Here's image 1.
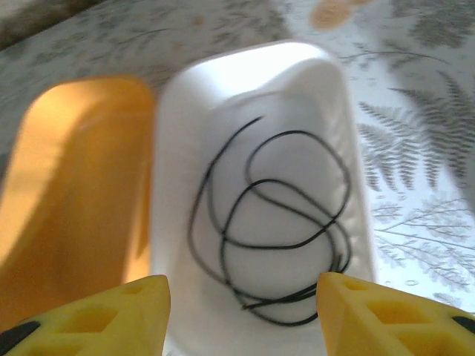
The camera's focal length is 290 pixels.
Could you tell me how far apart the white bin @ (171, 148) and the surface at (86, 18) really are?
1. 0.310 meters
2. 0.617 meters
1
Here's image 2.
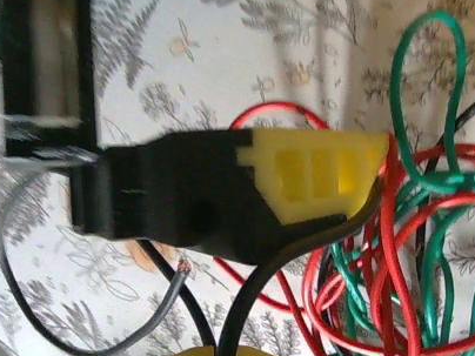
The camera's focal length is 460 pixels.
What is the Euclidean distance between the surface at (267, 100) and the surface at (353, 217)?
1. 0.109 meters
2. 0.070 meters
1
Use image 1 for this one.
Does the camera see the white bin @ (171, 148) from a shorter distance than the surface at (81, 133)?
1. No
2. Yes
2
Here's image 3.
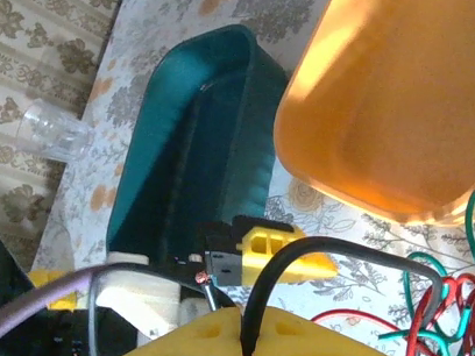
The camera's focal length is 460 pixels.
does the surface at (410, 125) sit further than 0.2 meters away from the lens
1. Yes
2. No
1
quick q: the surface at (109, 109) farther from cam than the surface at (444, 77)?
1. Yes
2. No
1
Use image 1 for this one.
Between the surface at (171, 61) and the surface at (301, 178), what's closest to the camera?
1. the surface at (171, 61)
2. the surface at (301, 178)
2
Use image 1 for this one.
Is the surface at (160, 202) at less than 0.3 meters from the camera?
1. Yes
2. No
1
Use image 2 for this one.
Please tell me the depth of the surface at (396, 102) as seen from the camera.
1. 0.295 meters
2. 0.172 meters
2
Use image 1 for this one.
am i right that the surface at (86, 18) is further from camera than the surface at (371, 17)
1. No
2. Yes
2
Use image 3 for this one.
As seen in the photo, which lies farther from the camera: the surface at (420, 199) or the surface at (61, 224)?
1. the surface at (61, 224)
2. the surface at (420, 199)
1
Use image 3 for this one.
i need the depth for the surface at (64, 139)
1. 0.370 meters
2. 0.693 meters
2
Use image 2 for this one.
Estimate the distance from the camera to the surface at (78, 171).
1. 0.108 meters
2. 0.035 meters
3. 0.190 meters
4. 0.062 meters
1
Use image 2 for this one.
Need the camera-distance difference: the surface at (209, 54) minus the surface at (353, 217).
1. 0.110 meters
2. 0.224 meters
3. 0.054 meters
1
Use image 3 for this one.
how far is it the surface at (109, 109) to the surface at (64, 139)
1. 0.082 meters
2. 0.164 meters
1
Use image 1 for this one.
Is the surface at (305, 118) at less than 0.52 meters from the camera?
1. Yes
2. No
1
